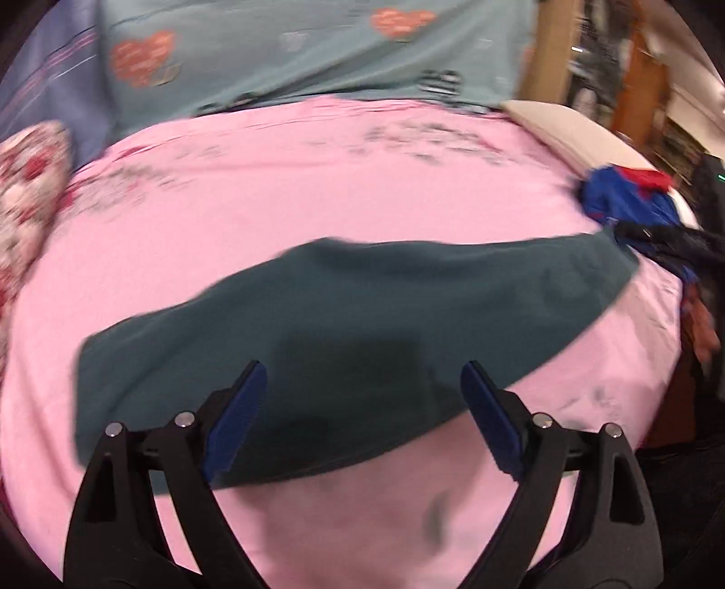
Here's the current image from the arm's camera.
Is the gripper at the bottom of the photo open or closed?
It's open.
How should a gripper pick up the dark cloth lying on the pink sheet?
Pinch a fold or edge of the cloth gently and lift slowly so the sheet beneath isn't caught.
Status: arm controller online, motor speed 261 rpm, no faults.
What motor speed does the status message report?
261 rpm
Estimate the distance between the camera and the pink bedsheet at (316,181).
32.5 cm
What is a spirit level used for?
It is used to check whether a surface is perfectly horizontal or vertical.
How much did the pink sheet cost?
The photo can't show its price, so I can't tell.
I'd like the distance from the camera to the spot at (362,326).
18.6 cm
